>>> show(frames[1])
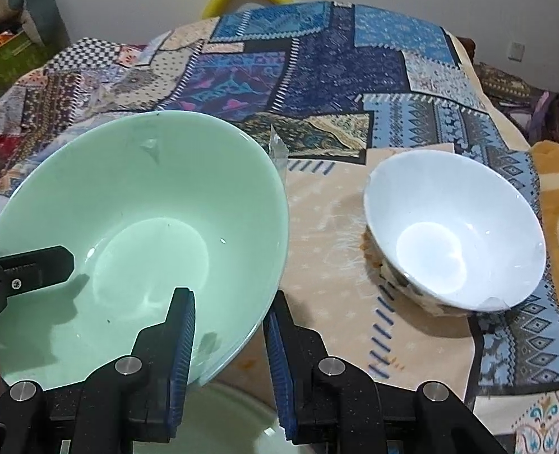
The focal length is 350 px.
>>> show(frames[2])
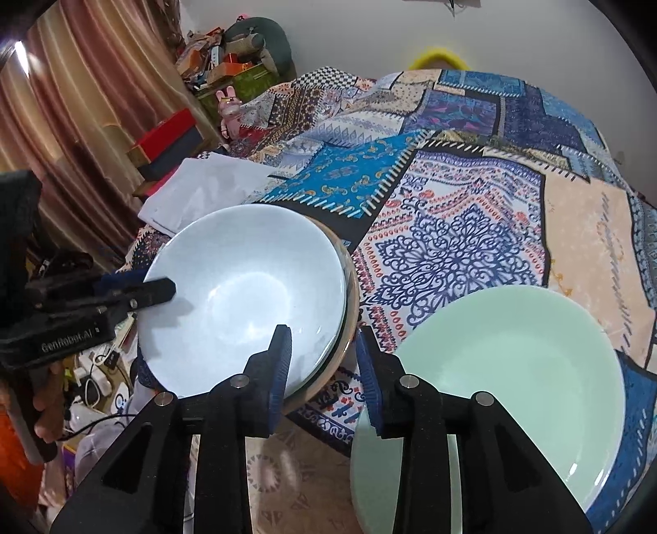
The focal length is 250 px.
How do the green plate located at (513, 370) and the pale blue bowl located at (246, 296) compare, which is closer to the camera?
green plate
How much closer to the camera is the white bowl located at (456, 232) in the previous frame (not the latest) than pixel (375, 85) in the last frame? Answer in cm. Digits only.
36.8
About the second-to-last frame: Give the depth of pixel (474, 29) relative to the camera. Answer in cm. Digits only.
120.3
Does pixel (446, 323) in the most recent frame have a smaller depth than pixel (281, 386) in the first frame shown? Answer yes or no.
No
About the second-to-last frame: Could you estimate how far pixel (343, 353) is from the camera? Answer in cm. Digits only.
20.2
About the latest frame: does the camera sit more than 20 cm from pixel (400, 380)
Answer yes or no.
No
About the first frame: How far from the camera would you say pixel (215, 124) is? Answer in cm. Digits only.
15.5
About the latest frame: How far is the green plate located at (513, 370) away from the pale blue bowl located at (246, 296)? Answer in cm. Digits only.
18.7
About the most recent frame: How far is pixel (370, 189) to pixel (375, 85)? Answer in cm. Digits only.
63.2
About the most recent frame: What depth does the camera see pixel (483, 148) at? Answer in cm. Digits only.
24.6
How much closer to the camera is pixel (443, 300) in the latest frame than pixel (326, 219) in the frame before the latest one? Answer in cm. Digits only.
11.0
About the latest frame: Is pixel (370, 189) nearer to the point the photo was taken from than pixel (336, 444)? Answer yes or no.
No
